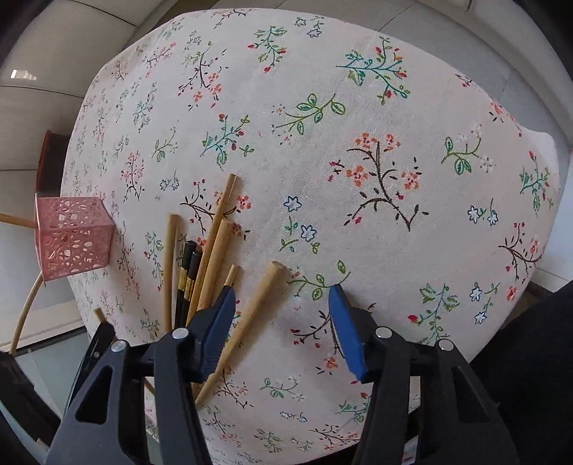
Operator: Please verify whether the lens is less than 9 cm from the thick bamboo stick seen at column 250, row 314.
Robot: no
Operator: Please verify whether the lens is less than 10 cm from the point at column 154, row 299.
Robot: no
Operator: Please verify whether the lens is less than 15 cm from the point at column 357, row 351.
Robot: yes
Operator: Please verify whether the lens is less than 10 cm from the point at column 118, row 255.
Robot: no
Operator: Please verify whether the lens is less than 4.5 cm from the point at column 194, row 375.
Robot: no
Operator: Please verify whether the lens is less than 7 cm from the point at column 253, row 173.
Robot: no
